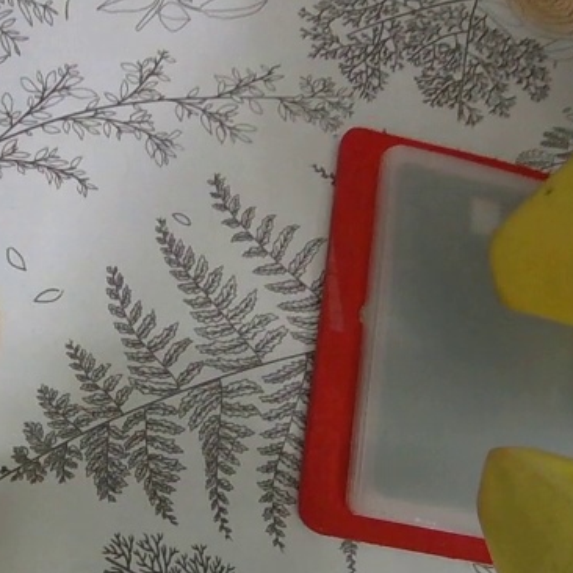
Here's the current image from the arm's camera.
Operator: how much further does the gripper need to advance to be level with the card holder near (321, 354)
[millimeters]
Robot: 57
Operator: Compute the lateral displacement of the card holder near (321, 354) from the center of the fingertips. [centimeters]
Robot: right: 2.9
